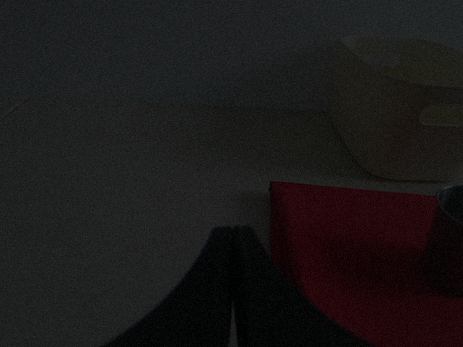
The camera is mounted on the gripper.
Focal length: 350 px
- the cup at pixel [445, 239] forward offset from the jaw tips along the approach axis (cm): 15.7
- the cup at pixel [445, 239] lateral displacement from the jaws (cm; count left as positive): -17.8
